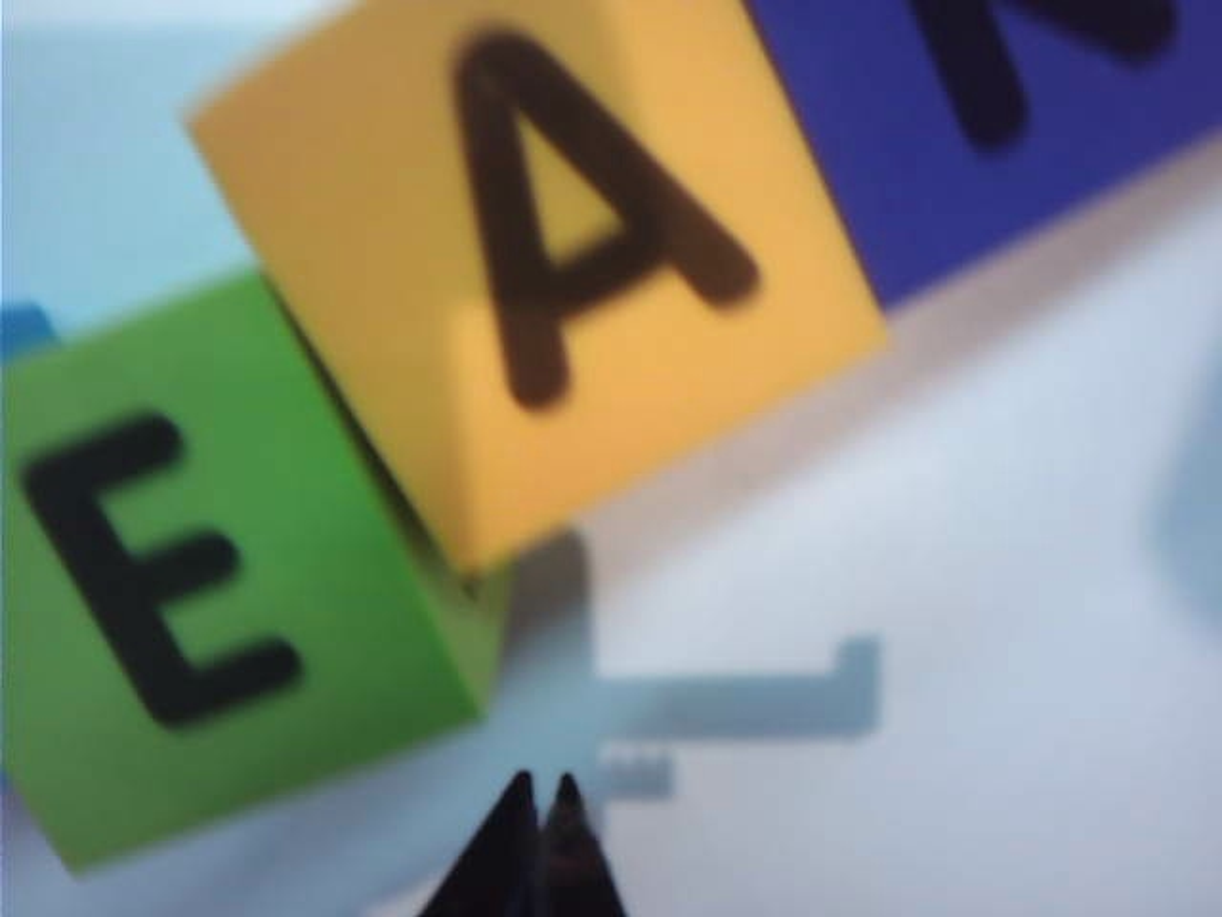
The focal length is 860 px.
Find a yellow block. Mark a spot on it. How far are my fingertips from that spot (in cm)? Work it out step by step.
Where the fingertips would meet: at (542, 808), depth ≈ 9.5 cm
Yellow block: at (694, 285), depth ≈ 8.1 cm
Forward = object depth - fingertip depth = 8.1 - 9.5 = -1.4 cm
Right of the fingertips ≈ 1.5 cm
Down from the fingertips ≈ -5.4 cm
Straight-line distance = √(forward² + right² + down²) = √((-1.4)² + 1.5² + (-5.4)²) = 5.8 cm
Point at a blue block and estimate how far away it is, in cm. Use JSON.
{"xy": [930, 191], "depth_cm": 8.0}
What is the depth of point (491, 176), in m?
0.08
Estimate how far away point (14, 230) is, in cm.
12.5
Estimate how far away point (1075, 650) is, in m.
0.15
